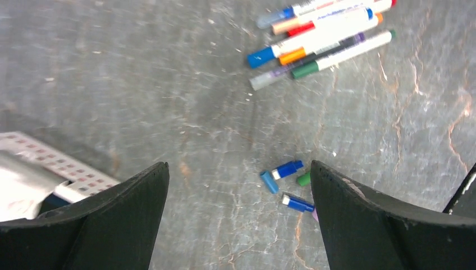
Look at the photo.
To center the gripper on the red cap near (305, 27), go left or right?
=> My answer: right.
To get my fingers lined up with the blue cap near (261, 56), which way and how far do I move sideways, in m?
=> 0.027 m right or so.
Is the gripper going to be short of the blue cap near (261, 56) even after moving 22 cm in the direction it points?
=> no
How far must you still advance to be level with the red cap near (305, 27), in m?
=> About 0.191 m.
